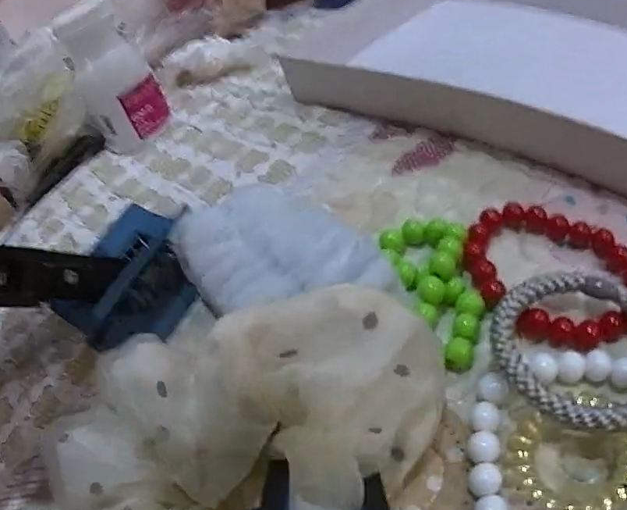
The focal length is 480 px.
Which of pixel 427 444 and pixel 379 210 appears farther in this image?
pixel 379 210

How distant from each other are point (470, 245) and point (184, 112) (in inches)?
9.35

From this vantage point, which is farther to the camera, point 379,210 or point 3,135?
point 3,135

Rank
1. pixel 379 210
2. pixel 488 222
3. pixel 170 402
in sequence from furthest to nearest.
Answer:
pixel 379 210 > pixel 488 222 > pixel 170 402

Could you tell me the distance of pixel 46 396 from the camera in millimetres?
187

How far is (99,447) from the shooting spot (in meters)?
0.12

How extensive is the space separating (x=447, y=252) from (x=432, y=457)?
0.07 meters

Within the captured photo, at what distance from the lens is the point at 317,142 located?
25.0cm

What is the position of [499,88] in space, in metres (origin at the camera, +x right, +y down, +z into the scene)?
(0.101, -0.096, 0.241)

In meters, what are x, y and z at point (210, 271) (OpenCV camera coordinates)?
(-0.034, 0.005, 0.154)

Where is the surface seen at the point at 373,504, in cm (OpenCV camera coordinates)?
(1.3, 5.3, 9.3)

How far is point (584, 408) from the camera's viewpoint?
0.342 feet

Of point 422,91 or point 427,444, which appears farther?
point 422,91

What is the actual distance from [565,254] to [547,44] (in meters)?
0.19

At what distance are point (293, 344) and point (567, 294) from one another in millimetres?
100

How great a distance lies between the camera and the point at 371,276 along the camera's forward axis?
0.443 feet

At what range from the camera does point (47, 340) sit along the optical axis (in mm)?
212

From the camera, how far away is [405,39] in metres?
0.31

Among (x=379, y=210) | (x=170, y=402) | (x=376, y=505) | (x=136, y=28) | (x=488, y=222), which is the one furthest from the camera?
(x=136, y=28)

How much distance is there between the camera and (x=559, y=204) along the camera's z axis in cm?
17.8

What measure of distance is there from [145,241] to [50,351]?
0.242ft

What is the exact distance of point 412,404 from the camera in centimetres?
11.6

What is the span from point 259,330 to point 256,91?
238 millimetres
